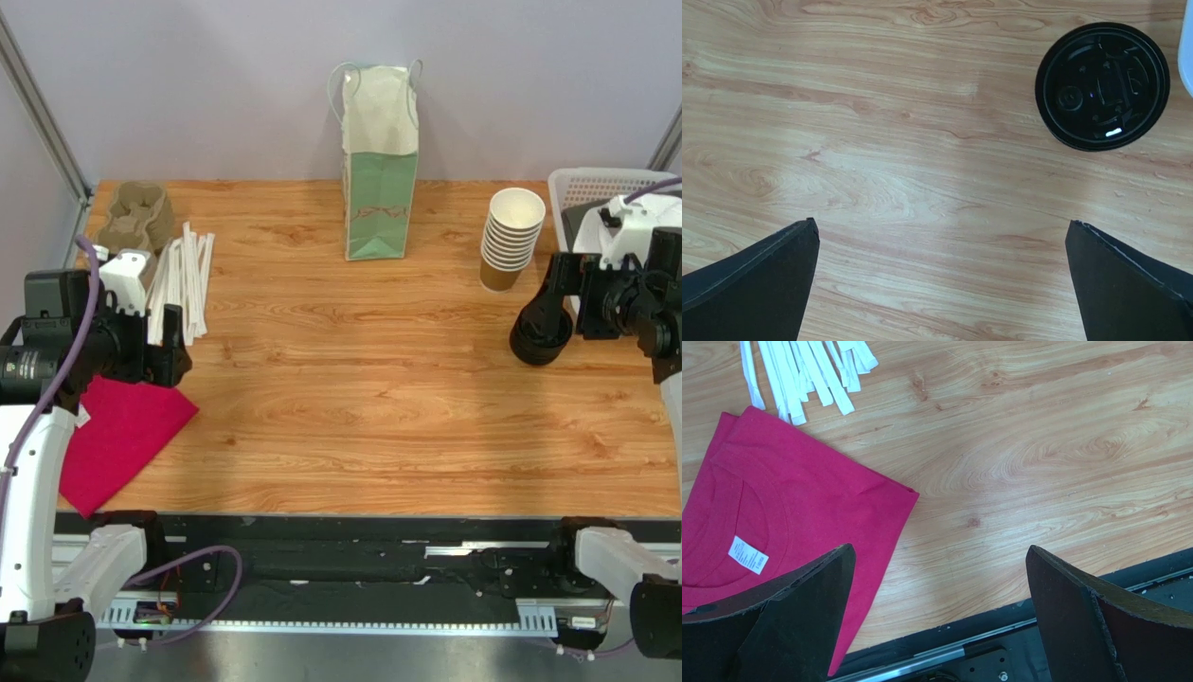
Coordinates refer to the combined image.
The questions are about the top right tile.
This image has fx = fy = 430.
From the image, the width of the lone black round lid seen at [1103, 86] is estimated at 90 mm.
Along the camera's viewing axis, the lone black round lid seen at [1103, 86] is 322 mm out.
